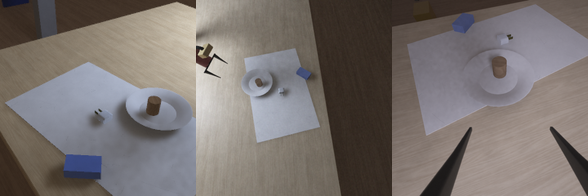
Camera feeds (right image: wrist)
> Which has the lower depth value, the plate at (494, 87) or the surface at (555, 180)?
the surface at (555, 180)
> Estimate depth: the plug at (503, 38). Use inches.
~12.2 inches
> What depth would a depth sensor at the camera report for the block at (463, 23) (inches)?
~14.2 inches
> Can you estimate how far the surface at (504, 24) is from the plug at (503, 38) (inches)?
~4.3 inches
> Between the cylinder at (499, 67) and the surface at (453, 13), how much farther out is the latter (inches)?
~76.5 inches
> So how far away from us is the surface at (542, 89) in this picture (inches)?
~9.6 inches
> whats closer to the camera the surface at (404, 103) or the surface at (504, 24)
the surface at (404, 103)
